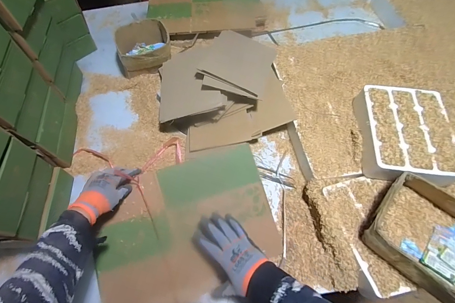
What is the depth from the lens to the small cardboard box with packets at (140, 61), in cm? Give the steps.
Edge pixels: (116, 53), (169, 37)
Physical size across the line of sight ≈ 20.3 cm
Size in pixels = √((169 - 116)² + (53 - 37)²) = 55 px
Focal length ≈ 260 px
Depth = focal length · physical size / size in pixels = 260 · 20.3 / 55 = 96.0 cm
